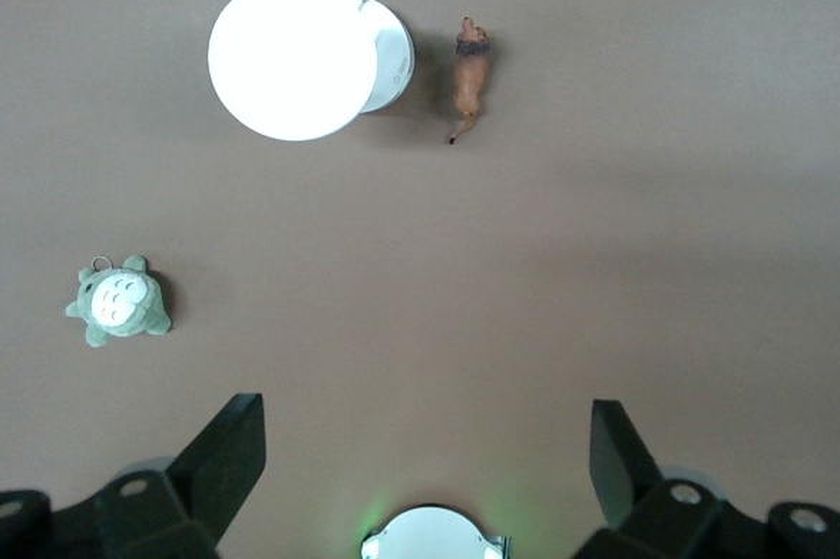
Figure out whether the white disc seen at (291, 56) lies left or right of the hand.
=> Left!
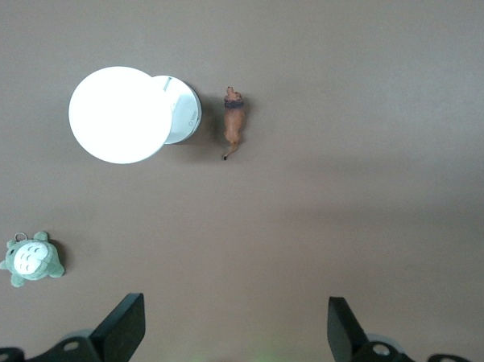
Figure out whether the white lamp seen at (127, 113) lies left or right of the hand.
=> Left!
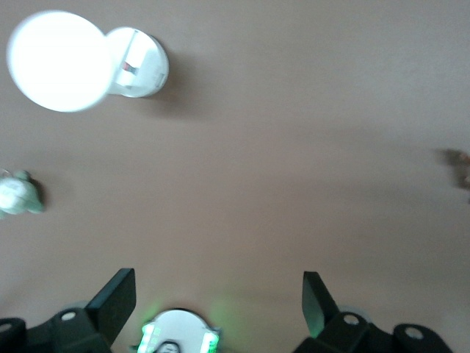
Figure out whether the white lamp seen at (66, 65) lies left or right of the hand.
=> Left!
